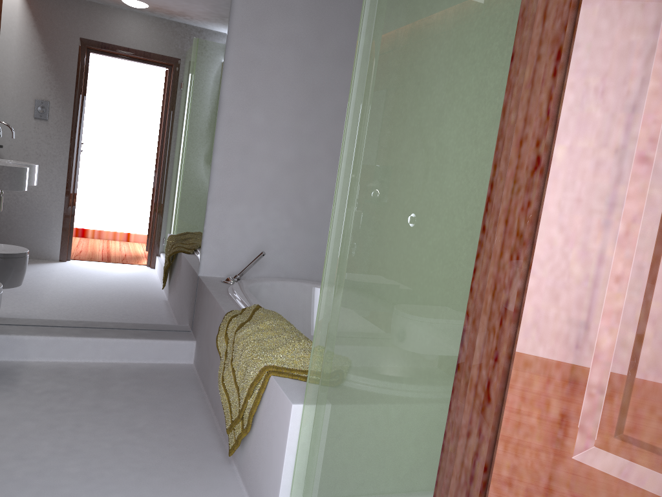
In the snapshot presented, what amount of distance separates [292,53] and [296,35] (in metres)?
0.10

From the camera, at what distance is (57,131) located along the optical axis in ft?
9.34

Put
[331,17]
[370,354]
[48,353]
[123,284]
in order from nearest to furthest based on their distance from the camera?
1. [370,354]
2. [48,353]
3. [123,284]
4. [331,17]

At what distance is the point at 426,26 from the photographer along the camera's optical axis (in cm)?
123

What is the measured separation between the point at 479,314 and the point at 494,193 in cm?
17

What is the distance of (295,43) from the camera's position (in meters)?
3.22

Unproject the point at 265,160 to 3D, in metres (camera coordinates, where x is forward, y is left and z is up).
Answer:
(3.27, 0.37, 0.50)

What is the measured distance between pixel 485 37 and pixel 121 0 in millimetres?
2408

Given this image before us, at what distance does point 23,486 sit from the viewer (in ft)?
5.92

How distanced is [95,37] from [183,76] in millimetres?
450

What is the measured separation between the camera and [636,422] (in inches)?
23.0

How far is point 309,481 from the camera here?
1.60 m

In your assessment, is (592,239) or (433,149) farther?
(433,149)

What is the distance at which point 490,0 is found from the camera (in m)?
1.03

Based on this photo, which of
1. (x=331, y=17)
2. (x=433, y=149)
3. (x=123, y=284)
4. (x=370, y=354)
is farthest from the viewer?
(x=331, y=17)

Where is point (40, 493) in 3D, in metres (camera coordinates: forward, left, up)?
(1.78, 0.90, -0.76)

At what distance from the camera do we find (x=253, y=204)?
329 cm

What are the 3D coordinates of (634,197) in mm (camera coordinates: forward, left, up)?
(588, -311, 52)

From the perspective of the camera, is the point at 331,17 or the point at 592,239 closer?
the point at 592,239

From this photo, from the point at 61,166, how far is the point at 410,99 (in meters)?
2.22

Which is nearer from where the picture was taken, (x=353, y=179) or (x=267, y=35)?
(x=353, y=179)

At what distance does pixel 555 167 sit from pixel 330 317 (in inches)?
39.7

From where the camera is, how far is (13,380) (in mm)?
2565
